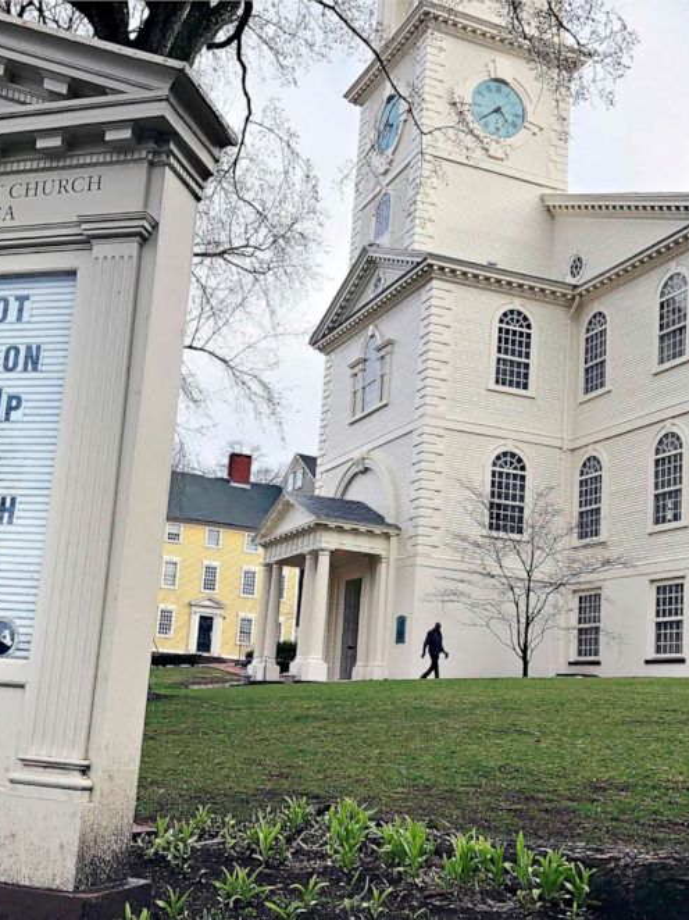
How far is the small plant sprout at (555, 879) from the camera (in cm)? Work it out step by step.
Edges: (557, 851), (545, 902)
Actual size ~ 24.6 cm
Size in pixels = sqrt((557 - 545)**2 + (902 - 851)**2) = 52 px
Focal length ~ 1180 px
Depth = focal length * actual size / size in pixels = 1180 * 24.6 / 52 = 558.2 cm
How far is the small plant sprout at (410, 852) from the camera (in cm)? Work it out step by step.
Edges: (410, 817), (410, 879)
Actual size ~ 32.6 cm
Size in pixels = 879 - 817 = 62 px
Depth = focal length * actual size / size in pixels = 1180 * 32.6 / 62 = 620.5 cm
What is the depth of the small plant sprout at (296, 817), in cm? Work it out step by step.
Edges: (297, 797), (297, 836)
Actual size ~ 23.4 cm
Size in pixels = 836 - 797 = 39 px
Depth = focal length * actual size / size in pixels = 1180 * 23.4 / 39 = 708.0 cm
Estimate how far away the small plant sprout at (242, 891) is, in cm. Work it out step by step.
Edges: (214, 886), (271, 886)
Actual size ~ 27.9 cm
Size in pixels = 271 - 214 = 57 px
Depth = focal length * actual size / size in pixels = 1180 * 27.9 / 57 = 577.6 cm
